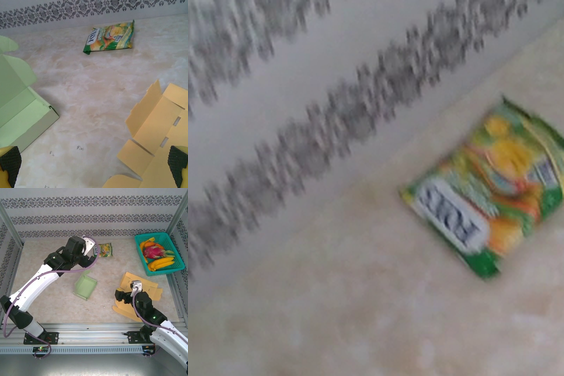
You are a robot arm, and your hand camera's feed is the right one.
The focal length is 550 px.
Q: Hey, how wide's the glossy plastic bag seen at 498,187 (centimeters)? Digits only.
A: 14.3
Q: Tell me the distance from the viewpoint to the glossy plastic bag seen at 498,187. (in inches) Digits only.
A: 19.5
